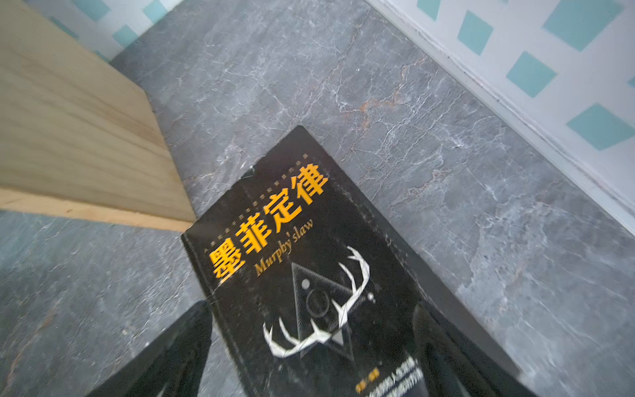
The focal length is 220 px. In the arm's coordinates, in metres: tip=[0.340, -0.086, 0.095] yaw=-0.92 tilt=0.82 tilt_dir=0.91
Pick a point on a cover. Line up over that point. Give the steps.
Cover: pixel (309, 274)
Spot straight below the gripper: (334, 298)
Gap right in the picture ≈ -0.018 m
Gap up in the picture ≈ 0.015 m
Picture right, in the arm's axes = (cos(yaw), sin(yaw)) = (cos(-0.92), sin(-0.92)) = (0.606, -0.796)
Picture up, in the arm's axes = (-sin(yaw), cos(yaw)) = (0.796, 0.606)
Move = gap right × picture right + gap up × picture up = -0.018 × (0.606, -0.796) + 0.015 × (0.796, 0.606) = (0.001, 0.023) m
Goal = tip + move = (0.340, -0.086) + (0.001, 0.023) = (0.341, -0.063) m
Length of the move = √(0.001² + 0.023²) = 0.023 m
Already lined up (within 0.02 m)? 0.023 ≥ 0.02, so no
